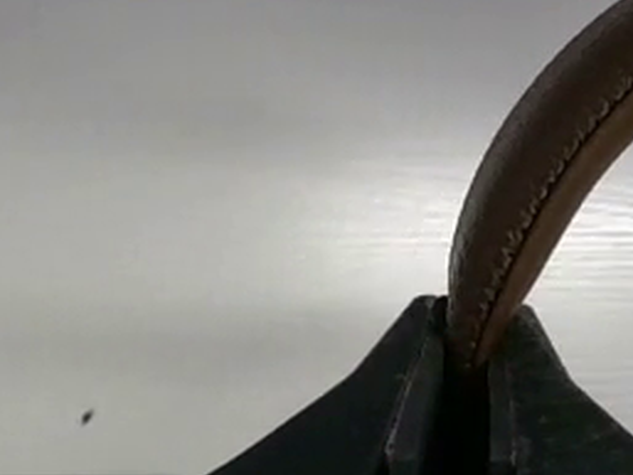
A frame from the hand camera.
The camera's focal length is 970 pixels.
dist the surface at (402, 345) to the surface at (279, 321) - 11 in.
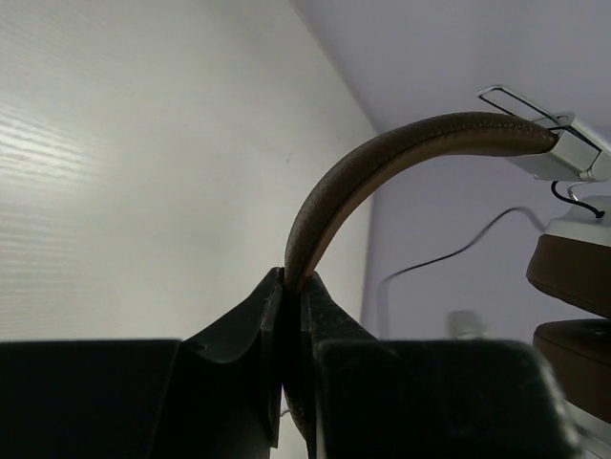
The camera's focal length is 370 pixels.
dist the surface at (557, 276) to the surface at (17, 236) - 11 in.
